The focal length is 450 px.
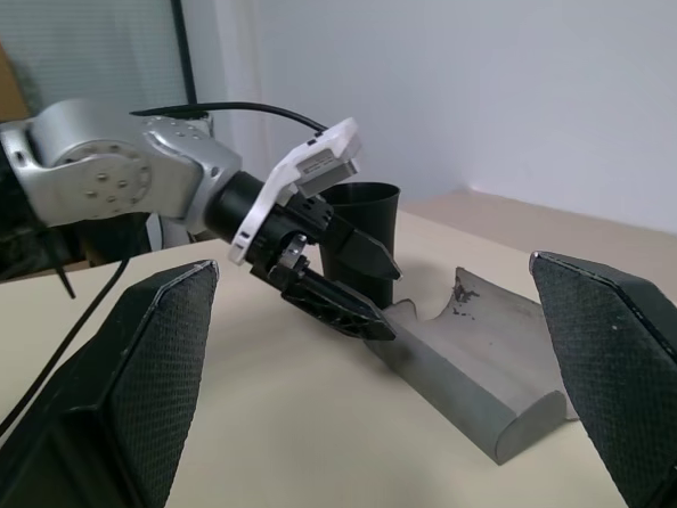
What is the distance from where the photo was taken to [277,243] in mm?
273

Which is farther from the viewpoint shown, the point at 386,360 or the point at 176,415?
the point at 386,360

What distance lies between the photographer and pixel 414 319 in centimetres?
39.0

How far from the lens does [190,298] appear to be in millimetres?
83

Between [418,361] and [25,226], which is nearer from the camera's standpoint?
[25,226]

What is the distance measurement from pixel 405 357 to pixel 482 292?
0.349 ft

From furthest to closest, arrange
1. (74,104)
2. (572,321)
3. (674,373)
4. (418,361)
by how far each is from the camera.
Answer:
(418,361)
(74,104)
(572,321)
(674,373)

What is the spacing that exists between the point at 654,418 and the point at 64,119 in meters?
0.268

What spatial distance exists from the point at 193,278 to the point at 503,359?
0.966ft

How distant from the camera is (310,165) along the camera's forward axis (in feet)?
0.858

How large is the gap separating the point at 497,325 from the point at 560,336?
0.296 m

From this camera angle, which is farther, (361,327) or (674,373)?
(361,327)

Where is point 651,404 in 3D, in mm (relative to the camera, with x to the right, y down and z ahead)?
(45, 22, 65)

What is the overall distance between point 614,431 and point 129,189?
0.817ft

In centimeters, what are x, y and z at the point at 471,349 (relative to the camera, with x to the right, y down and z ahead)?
(10.1, 7.2, 34.5)

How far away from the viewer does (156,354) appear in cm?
6.9

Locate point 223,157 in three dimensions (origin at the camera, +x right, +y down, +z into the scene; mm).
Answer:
(-73, -61, 284)

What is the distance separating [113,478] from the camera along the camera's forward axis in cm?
6.0

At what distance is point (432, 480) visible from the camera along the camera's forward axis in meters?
0.241

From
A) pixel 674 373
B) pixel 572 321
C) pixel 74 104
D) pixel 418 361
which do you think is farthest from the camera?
pixel 418 361

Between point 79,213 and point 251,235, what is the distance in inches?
3.74

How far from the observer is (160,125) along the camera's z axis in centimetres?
26.5

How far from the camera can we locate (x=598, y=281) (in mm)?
78
